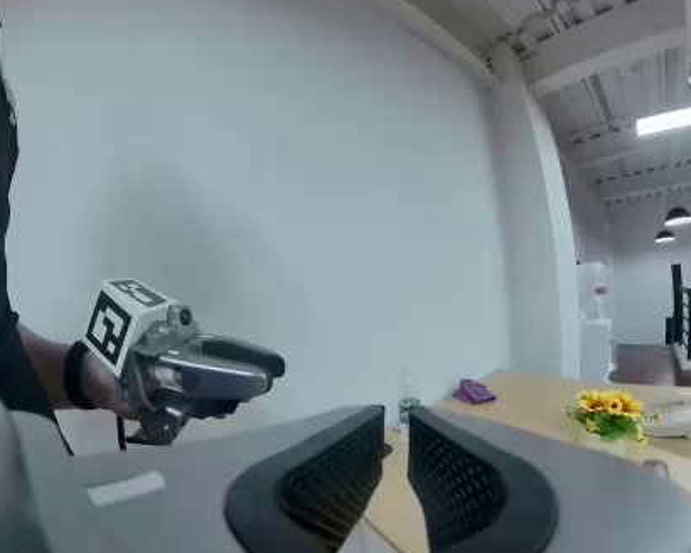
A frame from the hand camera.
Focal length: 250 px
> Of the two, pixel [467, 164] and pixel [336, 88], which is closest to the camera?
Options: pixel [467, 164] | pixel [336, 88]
pixel [336, 88]
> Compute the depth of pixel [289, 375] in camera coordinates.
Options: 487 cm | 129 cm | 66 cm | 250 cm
66 cm
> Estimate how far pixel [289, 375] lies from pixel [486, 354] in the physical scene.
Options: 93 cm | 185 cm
93 cm
